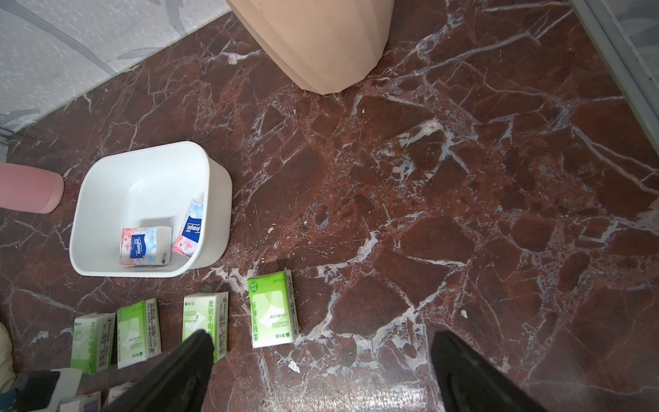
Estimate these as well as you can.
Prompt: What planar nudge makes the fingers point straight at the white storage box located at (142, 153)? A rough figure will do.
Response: left: 26 centimeters and up: 0 centimeters

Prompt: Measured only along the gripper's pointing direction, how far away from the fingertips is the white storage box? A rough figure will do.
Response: about 26 centimeters

